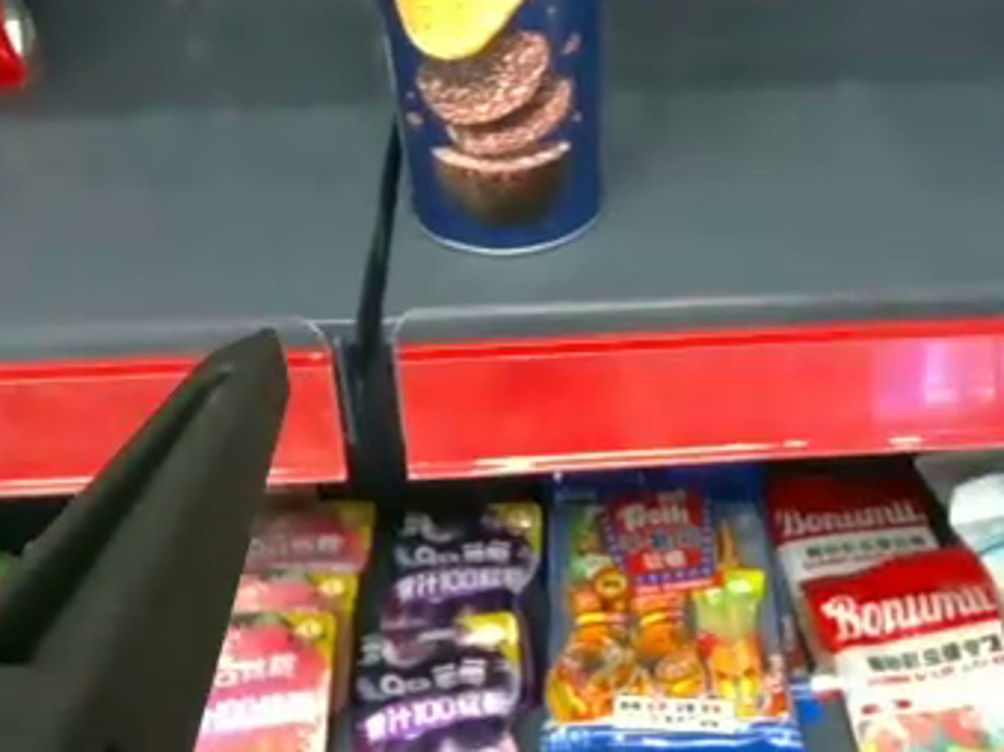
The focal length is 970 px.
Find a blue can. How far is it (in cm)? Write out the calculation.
Position in the image: (493, 42)
Edges: (389, 59), (599, 59)
Size in pixels = 599 - 389 = 210 px
True size ~ 5.9 cm
Depth = focal length * true size / size in pixels = 970 * 5.9 / 210 = 27.3 cm
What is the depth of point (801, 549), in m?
0.697
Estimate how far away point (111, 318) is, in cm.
28.6
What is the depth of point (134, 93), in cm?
38.7
